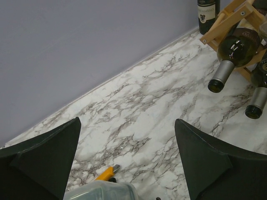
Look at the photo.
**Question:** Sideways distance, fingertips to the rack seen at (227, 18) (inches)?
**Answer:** Right by 7.8 in.

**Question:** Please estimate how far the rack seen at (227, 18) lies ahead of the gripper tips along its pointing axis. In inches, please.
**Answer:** 10.4 in.

